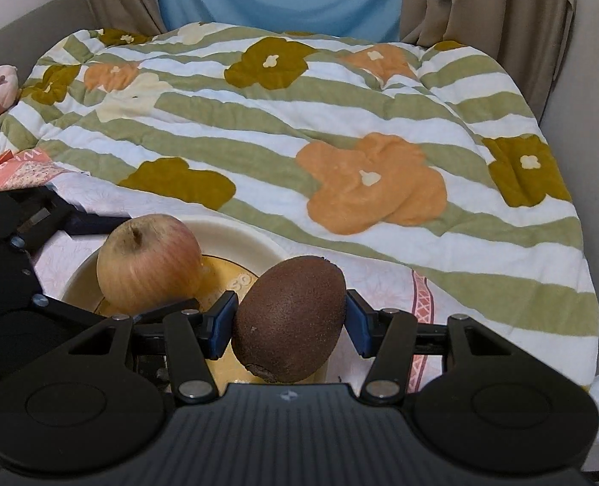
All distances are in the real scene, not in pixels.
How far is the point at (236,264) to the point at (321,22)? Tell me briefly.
Looks like 126.4 cm.
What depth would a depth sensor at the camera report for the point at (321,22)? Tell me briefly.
I'd say 108.4 cm.
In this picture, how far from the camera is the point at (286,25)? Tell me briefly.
I'd say 112.7 cm.
